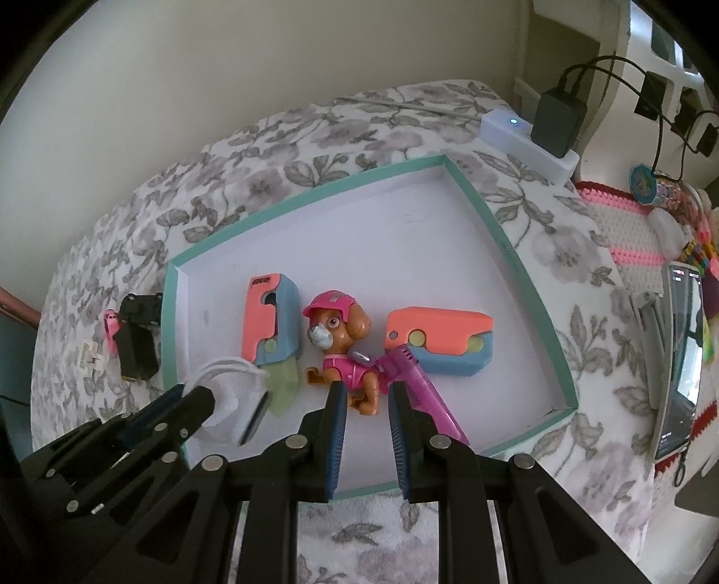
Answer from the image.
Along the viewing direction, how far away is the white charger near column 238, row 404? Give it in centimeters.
14.6 cm

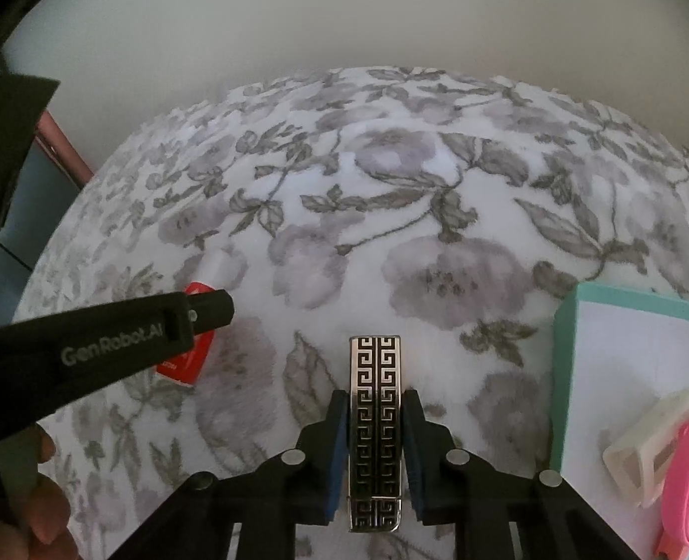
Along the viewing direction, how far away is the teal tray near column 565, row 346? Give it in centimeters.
9.8 cm

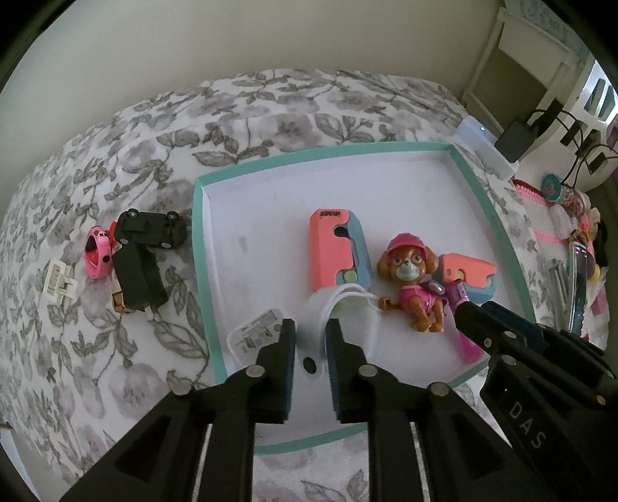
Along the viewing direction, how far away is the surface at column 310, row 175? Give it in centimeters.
22.5 cm

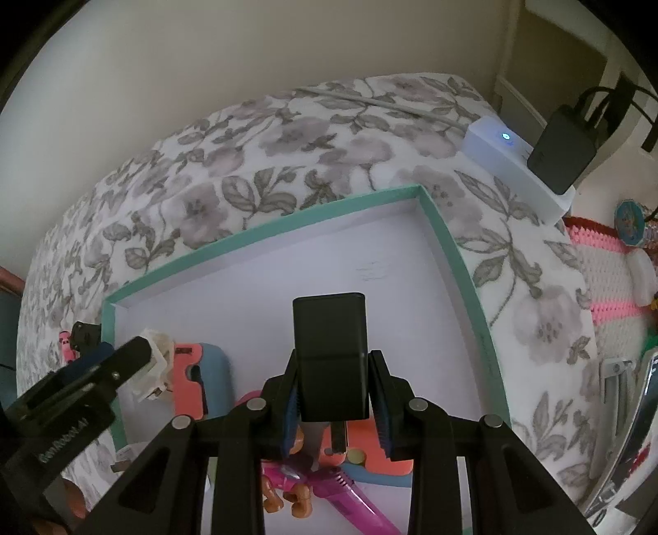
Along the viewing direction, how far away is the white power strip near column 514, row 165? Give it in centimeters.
15.3 cm

